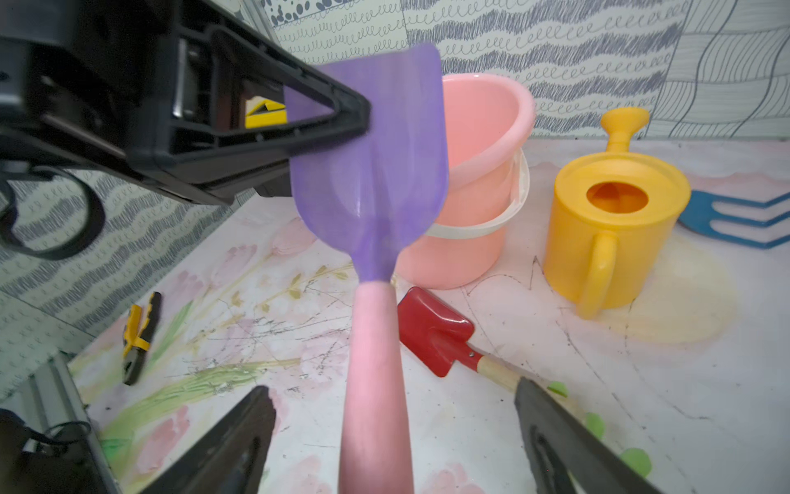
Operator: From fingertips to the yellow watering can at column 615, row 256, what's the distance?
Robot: 8.6 inches
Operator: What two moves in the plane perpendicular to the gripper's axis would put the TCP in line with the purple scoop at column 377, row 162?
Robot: 0.3 inches to the left and 2.4 inches up
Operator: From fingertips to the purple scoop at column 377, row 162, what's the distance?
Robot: 3.6 inches
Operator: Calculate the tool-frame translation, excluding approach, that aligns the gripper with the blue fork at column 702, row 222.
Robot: 14.0 inches to the right and 1.4 inches down
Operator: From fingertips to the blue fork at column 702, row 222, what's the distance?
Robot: 16.8 inches
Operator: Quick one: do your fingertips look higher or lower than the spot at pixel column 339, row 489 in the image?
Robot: higher
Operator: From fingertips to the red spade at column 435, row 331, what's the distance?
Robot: 9.4 inches
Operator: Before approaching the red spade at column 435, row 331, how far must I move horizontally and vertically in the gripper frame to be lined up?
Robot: 2.0 inches to the right and 5.7 inches down
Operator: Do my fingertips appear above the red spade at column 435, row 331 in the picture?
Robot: no
